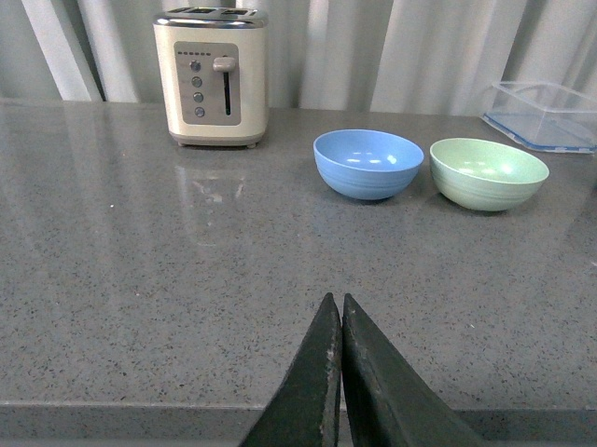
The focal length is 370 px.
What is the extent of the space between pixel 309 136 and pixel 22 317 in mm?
498

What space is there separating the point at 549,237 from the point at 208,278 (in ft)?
1.198

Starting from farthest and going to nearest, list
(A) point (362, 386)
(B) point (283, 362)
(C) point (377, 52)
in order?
1. (C) point (377, 52)
2. (B) point (283, 362)
3. (A) point (362, 386)

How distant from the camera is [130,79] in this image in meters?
0.763

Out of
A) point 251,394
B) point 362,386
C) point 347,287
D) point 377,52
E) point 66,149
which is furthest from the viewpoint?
point 377,52

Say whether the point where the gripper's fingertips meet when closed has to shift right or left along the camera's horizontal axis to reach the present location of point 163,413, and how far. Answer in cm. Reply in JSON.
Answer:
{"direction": "left", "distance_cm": 9.1}

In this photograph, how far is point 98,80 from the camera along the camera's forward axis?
78.7 cm

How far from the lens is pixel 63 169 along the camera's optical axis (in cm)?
50.7

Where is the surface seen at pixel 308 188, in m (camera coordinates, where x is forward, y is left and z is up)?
(0.481, -0.013, 0.052)

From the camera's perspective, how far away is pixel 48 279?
1.044ft

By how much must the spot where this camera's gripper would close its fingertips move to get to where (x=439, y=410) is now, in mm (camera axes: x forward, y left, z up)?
(-40, -15, -9)

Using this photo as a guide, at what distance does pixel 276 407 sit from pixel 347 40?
2.541 ft

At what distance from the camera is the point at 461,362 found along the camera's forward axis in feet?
0.855

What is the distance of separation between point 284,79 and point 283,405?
80.1 cm

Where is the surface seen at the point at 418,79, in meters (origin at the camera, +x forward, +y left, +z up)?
(0.778, -0.253, 0.315)

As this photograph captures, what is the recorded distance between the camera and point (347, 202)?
452 mm

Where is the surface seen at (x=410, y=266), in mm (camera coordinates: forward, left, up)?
(351, -106, -36)

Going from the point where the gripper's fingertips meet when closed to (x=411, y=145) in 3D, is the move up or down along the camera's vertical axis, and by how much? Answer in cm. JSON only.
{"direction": "up", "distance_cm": 12.7}

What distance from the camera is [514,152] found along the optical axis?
475mm

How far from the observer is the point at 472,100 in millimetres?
790

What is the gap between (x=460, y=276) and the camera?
0.343m

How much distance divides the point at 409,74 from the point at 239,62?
0.410 m

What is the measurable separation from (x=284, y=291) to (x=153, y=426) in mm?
137

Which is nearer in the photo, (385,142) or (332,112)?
(385,142)

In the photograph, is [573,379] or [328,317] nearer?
[328,317]

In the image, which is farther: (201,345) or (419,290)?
(419,290)

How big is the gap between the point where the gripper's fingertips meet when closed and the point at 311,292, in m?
0.216
